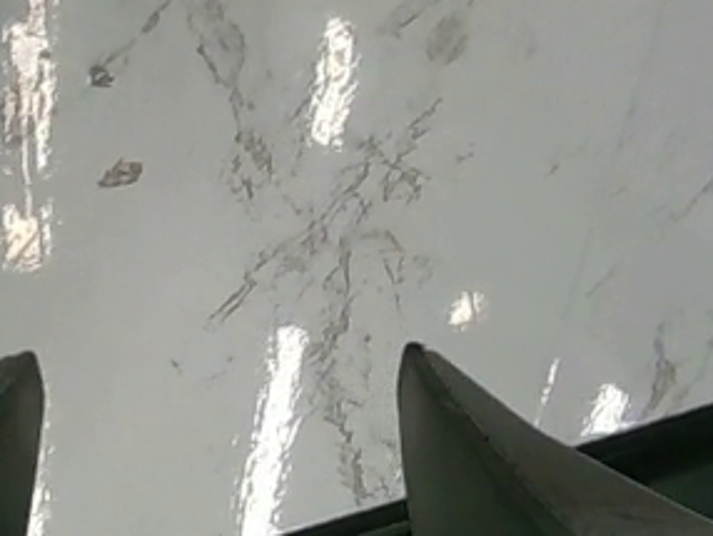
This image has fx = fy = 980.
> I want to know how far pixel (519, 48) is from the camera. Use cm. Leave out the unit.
27.3
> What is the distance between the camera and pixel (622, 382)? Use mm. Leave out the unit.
395
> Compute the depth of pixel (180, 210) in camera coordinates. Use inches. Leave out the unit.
9.3
